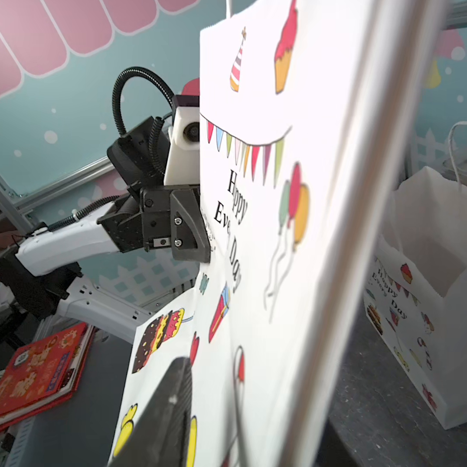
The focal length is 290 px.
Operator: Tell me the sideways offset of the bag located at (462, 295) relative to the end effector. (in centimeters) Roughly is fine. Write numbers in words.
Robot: Twenty-five centimetres to the right
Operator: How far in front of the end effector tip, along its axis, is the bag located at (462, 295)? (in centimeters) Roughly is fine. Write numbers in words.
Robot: Eighteen centimetres
